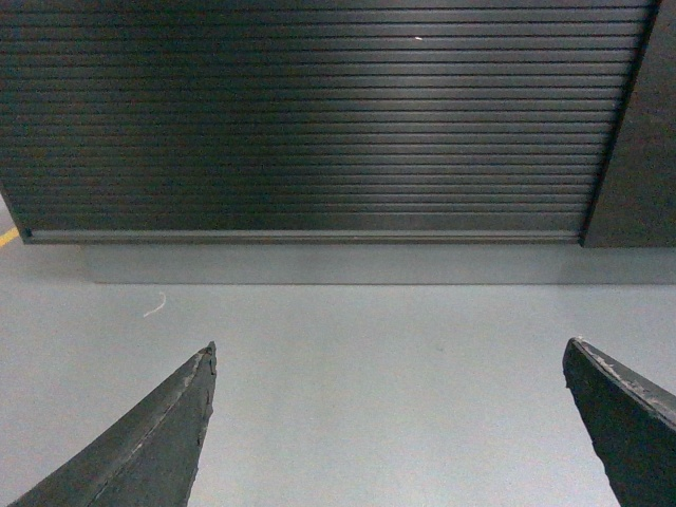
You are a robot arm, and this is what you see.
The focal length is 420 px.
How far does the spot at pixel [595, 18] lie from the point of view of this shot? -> 76.1 cm
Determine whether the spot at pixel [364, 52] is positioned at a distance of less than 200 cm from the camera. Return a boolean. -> true
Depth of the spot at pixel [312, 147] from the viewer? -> 89.0 cm
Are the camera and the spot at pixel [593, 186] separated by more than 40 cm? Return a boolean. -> true
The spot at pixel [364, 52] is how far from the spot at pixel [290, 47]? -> 13.9 cm
